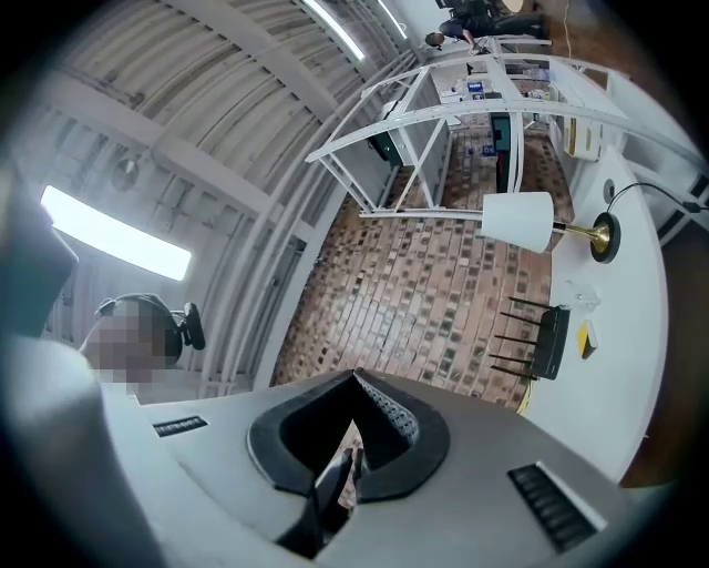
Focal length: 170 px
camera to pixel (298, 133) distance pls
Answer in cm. 184.6
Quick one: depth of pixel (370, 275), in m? 1.297
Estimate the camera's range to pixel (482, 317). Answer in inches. 30.6
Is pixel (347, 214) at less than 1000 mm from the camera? no
